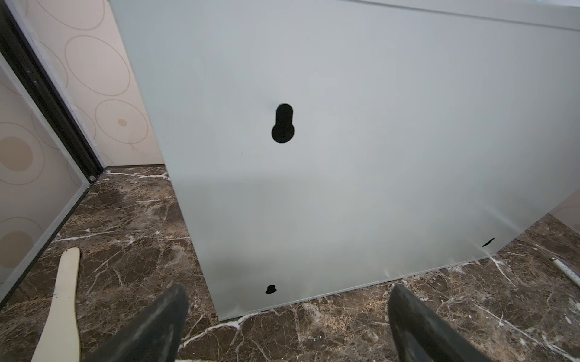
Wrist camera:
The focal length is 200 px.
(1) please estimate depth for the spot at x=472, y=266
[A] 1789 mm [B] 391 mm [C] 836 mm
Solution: [B]
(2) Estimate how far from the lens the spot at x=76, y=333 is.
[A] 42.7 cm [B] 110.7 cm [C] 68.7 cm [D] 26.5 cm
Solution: [D]
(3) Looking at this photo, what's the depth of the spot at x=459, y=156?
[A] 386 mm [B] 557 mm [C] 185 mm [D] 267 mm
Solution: [C]
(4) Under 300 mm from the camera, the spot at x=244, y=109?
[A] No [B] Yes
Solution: [B]
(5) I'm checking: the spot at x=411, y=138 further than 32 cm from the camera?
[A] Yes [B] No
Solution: [B]
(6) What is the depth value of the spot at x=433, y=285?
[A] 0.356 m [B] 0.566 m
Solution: [A]
